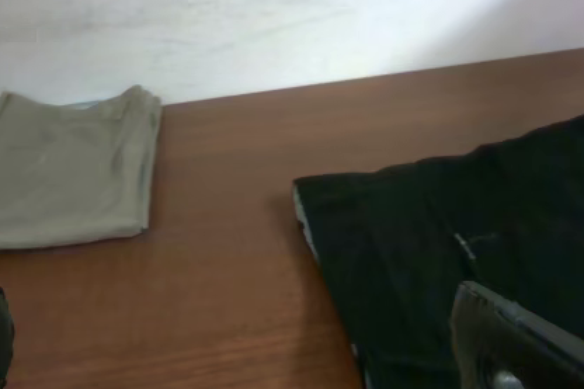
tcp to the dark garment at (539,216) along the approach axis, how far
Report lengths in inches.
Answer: 8.5 inches.
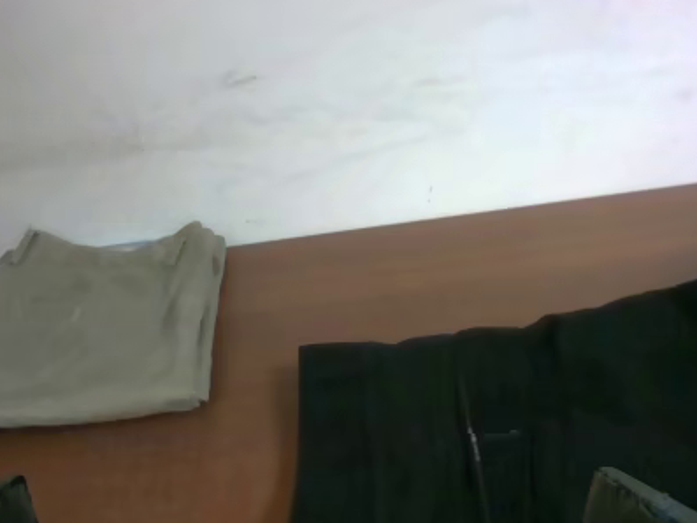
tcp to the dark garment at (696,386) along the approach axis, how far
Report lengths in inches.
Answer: 8.6 inches.
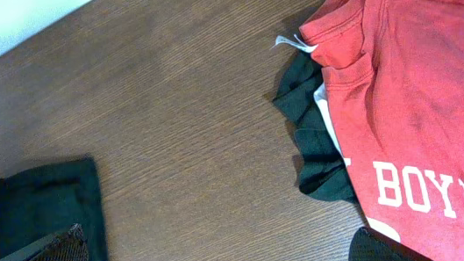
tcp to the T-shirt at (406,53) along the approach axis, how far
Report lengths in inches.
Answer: 8.2 inches.
